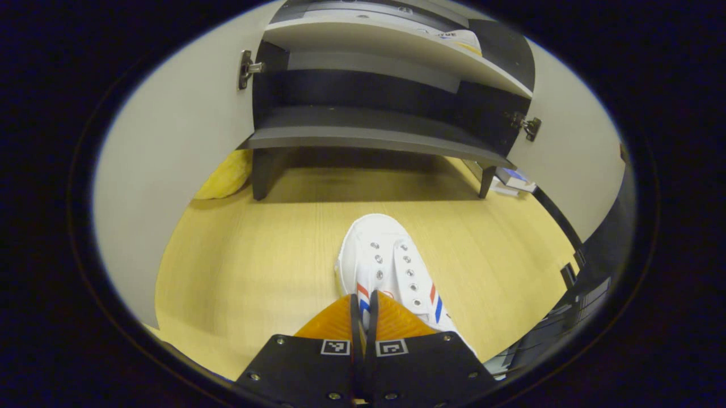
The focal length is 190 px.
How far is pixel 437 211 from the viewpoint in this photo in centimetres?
25.2

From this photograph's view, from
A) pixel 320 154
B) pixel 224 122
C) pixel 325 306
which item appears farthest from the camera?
pixel 320 154

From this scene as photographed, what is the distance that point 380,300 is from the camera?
0.112 m

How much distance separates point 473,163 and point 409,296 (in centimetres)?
38.6

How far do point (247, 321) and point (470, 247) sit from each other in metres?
0.273

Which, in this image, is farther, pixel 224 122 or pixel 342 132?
pixel 342 132

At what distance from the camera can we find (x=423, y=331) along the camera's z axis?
0.072 meters

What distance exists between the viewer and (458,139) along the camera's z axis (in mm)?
237

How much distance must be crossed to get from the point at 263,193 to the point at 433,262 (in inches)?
9.13

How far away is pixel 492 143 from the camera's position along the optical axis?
0.866 feet

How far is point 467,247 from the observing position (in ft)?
0.677

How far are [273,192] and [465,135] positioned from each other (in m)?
0.351

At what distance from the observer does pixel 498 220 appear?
25.9cm

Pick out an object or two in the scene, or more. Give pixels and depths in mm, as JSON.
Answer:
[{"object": "pale wooden floor", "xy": [255, 260], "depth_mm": 156}]

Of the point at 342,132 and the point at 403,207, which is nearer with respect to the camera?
the point at 342,132

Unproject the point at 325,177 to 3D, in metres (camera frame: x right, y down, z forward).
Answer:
(-0.057, -0.053, 0.270)

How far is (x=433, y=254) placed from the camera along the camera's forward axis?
19.4cm

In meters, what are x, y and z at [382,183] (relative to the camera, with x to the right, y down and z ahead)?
(0.030, -0.041, 0.277)
